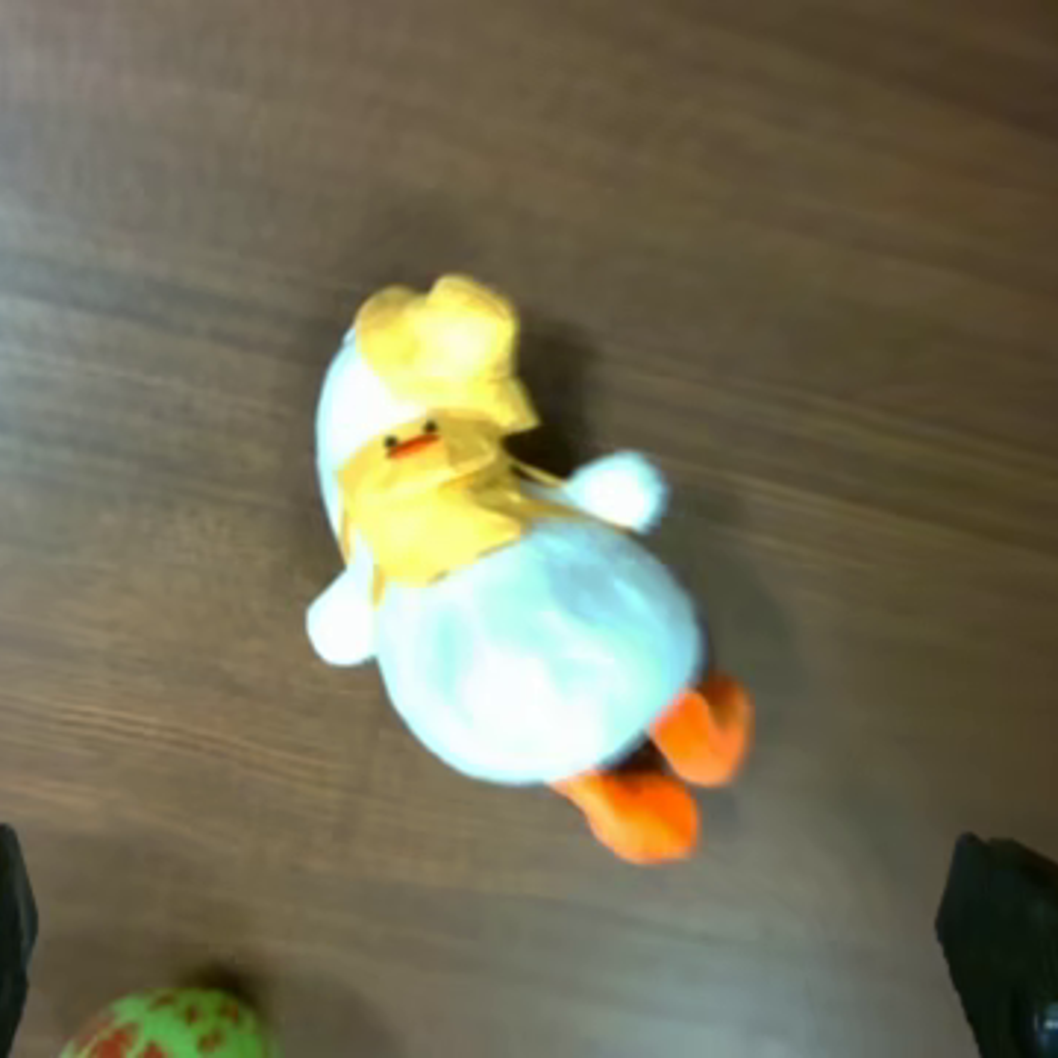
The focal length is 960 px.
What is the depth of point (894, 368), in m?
0.283
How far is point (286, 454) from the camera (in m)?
0.274
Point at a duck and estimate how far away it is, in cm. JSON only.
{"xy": [509, 603], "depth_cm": 20.8}
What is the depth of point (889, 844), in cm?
29.9
